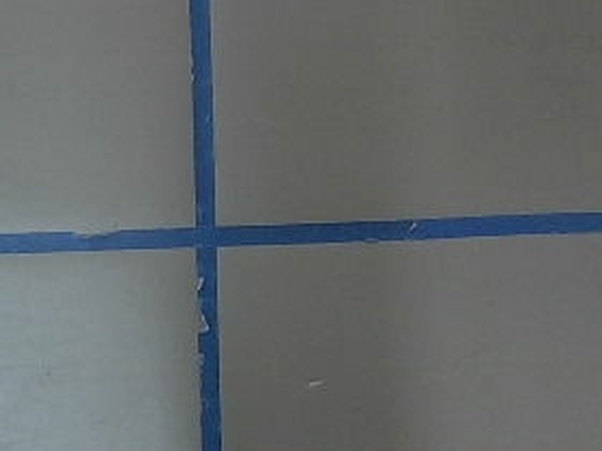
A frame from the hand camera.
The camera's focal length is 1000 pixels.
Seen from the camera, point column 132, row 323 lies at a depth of 48.1 cm.
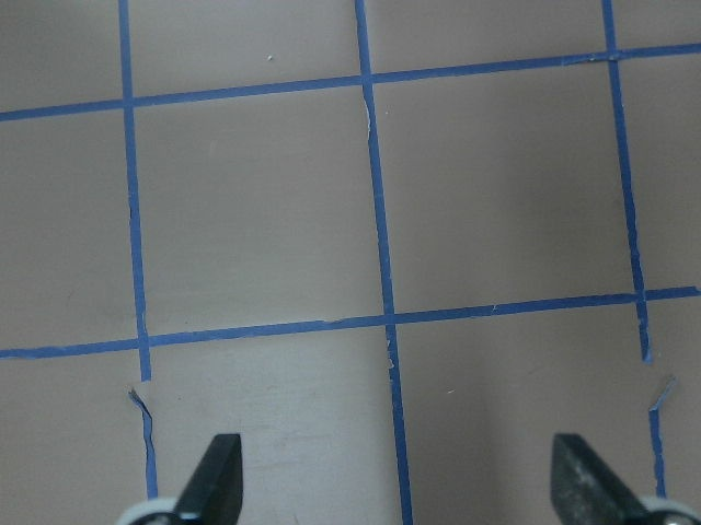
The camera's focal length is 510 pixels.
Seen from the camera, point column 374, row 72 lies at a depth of 50.4 cm.
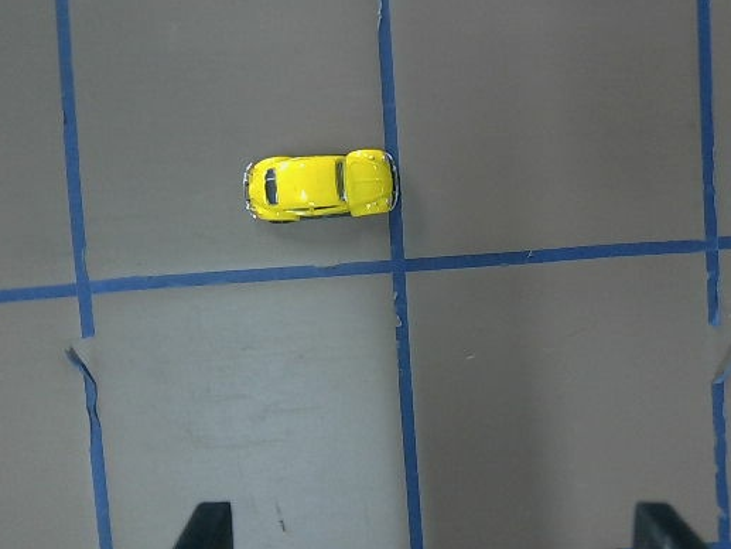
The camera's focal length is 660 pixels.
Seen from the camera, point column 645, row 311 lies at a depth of 50.0 cm.
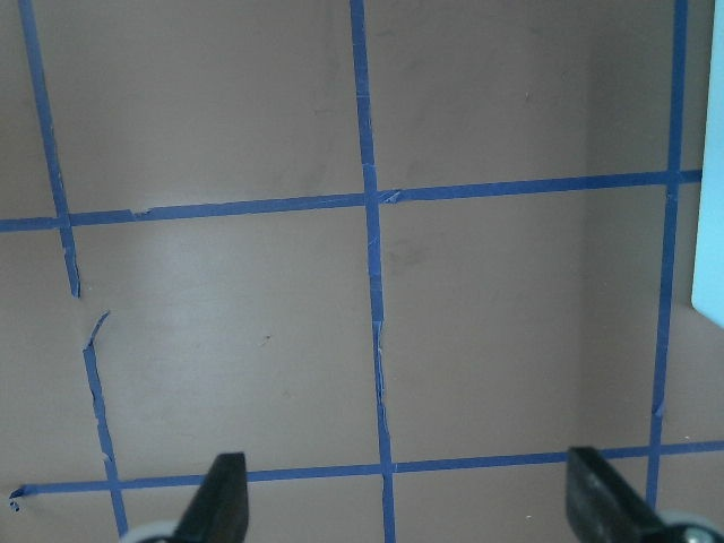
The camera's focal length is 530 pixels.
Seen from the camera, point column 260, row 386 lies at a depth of 45.3 cm.
